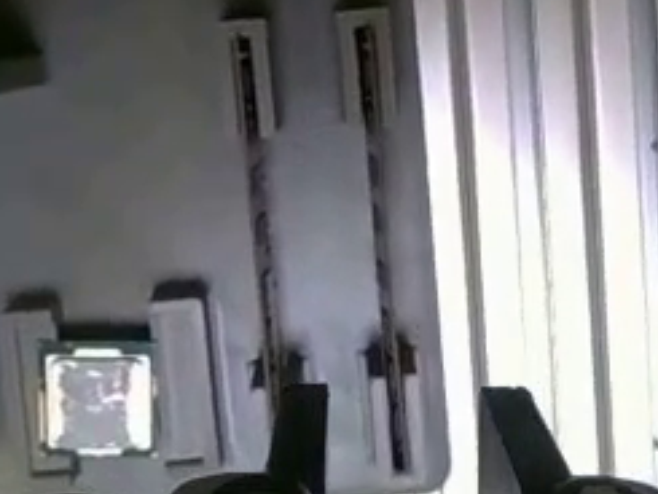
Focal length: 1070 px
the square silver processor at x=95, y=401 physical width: 3.4 cm
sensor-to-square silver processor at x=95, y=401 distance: 32.9 cm
